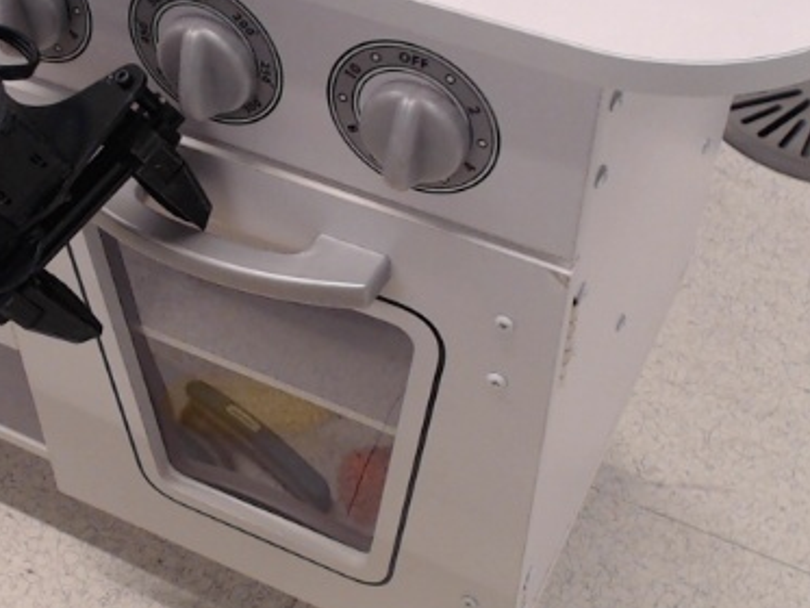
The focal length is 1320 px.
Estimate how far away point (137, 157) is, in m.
0.444
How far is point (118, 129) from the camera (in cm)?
44.4
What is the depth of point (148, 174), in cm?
44.6
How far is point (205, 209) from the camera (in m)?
0.474
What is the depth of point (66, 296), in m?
0.482
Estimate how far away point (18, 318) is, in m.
0.447
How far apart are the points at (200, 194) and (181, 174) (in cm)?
1.6
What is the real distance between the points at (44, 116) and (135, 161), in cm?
3.5
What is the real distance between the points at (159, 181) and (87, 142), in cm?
3.1
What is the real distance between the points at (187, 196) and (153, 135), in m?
0.031
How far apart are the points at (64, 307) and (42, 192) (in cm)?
4.9
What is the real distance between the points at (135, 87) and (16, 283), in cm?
7.8
